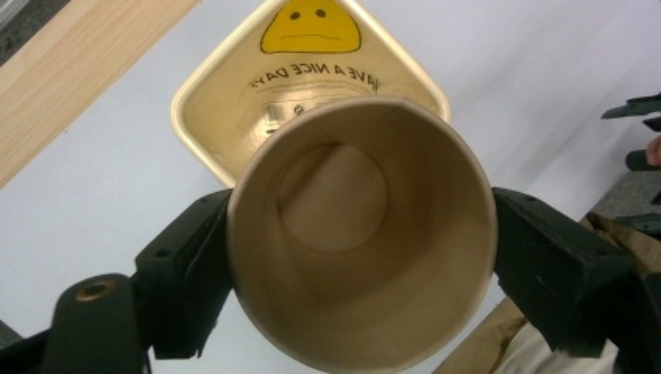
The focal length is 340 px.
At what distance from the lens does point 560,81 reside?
0.41 meters

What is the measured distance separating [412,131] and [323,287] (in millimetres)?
60

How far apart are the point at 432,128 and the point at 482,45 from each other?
38.6cm

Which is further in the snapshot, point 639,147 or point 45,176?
point 639,147

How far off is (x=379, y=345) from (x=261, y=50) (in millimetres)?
263

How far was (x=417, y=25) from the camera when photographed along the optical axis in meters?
0.39

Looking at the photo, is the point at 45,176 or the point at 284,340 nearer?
the point at 284,340

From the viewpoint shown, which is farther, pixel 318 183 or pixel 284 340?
pixel 318 183

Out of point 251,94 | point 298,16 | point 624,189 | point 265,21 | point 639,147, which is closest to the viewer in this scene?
point 265,21

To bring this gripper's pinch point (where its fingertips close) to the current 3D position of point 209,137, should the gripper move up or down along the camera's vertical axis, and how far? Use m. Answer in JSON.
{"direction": "up", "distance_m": 0.048}

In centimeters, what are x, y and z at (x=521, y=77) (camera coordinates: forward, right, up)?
(40.3, 22.9, 13.2)

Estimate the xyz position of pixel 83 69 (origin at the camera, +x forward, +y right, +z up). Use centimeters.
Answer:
(37.7, -27.8, 13.3)

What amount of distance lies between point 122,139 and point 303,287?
0.34 meters

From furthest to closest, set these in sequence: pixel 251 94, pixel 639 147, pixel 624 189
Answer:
pixel 624 189 > pixel 639 147 > pixel 251 94

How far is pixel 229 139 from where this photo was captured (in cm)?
34.1

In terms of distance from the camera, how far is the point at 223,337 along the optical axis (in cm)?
38.7

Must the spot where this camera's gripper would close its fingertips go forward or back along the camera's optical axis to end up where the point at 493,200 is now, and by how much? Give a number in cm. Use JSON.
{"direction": "back", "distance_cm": 3.3}

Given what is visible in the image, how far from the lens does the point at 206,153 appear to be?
0.757 feet

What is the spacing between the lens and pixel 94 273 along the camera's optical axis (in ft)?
1.21

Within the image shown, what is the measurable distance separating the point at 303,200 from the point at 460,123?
12.07 inches

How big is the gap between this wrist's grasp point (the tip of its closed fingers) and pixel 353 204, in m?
0.04

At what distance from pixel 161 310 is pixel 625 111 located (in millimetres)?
370

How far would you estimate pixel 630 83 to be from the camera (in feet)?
1.36

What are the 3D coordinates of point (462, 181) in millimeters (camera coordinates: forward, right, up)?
(86, 34, 1)

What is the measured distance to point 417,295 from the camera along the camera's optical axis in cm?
9.5

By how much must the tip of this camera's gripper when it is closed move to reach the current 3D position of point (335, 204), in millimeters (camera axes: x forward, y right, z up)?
(43, -7, -1)

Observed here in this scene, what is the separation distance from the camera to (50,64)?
37.4cm
